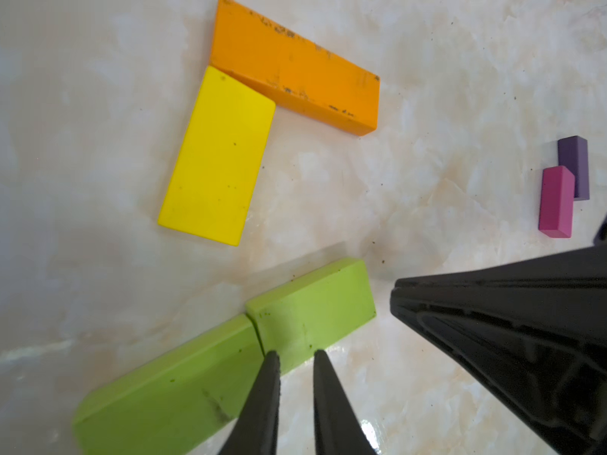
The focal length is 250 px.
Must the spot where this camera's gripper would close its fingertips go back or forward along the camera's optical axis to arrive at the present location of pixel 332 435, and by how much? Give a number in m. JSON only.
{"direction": "back", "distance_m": 0.035}

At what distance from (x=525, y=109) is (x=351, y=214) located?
231mm

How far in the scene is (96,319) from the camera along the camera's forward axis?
0.090 meters

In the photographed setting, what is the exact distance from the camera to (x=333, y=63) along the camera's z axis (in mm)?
123

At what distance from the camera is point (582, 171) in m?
0.265

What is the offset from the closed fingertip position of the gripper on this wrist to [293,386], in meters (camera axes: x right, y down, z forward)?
(-0.003, 0.024, 0.030)

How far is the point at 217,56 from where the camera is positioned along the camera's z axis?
0.321 feet

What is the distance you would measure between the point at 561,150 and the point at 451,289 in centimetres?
29.1

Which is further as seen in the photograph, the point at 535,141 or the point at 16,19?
the point at 535,141

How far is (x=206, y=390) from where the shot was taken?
0.307ft

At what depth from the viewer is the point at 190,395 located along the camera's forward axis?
0.091 meters

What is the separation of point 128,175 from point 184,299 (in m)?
0.050

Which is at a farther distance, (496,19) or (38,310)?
(496,19)

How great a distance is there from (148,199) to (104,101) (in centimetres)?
3.6

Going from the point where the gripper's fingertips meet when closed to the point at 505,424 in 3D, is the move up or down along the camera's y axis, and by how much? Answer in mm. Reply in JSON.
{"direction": "down", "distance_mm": 102}

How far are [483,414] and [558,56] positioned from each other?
355 mm

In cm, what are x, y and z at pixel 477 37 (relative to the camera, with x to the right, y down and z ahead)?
(14.4, -14.7, 21.0)

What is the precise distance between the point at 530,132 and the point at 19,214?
364 millimetres

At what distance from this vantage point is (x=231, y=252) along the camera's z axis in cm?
11.3

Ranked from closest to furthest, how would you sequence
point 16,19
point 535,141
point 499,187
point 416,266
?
point 16,19
point 416,266
point 499,187
point 535,141

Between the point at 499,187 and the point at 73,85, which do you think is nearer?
the point at 73,85

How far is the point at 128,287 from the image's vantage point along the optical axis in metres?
0.094

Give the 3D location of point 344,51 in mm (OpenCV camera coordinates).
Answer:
(23, -94, 145)

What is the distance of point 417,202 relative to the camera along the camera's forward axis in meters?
0.171

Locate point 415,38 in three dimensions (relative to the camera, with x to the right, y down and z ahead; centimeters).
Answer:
(7.7, -12.1, 17.4)

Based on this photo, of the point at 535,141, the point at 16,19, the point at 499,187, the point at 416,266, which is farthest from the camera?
the point at 535,141

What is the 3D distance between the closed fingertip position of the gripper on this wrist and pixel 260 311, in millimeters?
24
